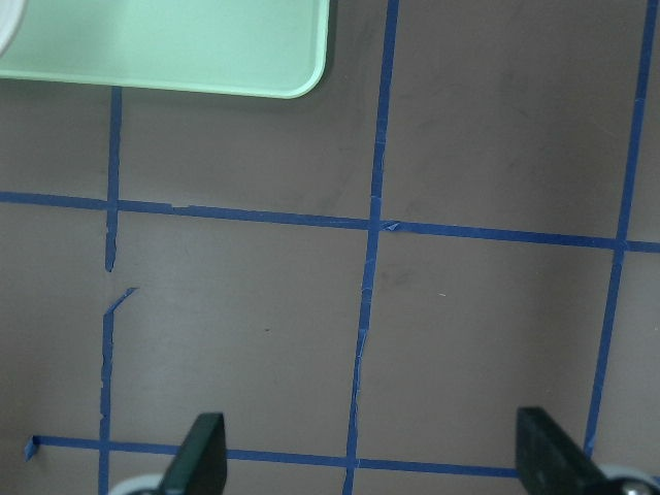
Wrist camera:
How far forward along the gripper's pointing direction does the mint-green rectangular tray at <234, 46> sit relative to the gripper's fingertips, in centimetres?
28.6 centimetres
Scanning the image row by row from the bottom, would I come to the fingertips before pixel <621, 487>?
no
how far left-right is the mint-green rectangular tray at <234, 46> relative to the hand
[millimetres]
left 101 millimetres
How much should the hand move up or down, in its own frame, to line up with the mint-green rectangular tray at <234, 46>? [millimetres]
up 208 millimetres
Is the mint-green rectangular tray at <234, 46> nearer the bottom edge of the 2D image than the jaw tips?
no
